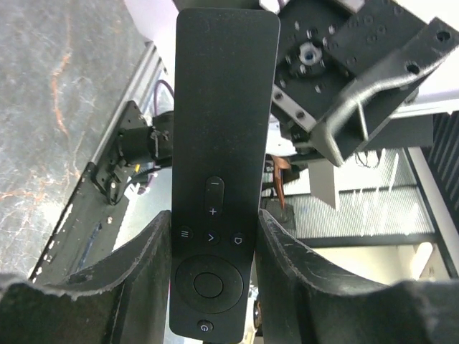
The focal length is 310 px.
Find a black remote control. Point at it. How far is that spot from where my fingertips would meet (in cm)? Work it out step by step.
Where the fingertips would meet: at (213, 211), depth ≈ 14.9 cm
Black remote control: at (226, 37), depth ≈ 11.1 cm
Forward = object depth − fingertip depth = 11.1 − 14.9 = -3.8 cm
Right of the fingertips ≈ 0.5 cm
Down from the fingertips ≈ -6.7 cm
Distance = √(forward² + right² + down²) = √((-3.8)² + 0.5² + (-6.7)²) = 7.7 cm
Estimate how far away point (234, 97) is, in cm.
11.6
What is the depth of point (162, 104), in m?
0.730
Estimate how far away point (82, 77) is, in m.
0.468
